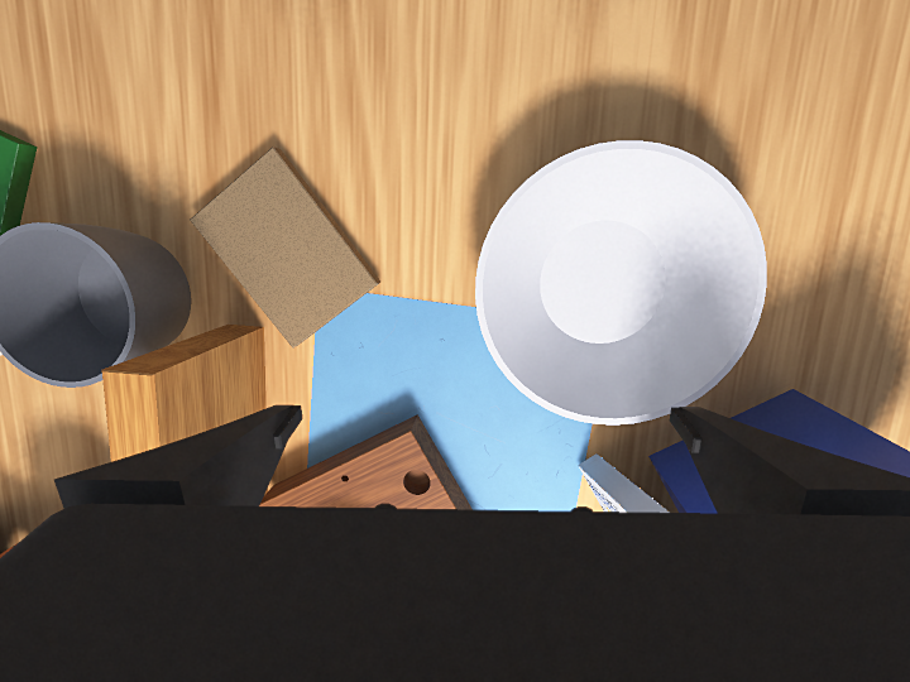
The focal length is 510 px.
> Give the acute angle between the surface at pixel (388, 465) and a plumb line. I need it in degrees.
~90°
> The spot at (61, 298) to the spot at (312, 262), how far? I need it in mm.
~184 mm
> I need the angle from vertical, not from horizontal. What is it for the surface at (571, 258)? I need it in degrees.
~90°
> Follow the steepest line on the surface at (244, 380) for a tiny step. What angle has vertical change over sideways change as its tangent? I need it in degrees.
~90°
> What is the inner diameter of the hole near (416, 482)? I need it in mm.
~19 mm
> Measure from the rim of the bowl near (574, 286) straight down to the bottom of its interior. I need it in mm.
~43 mm
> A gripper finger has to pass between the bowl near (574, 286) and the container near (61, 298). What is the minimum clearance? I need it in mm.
~200 mm
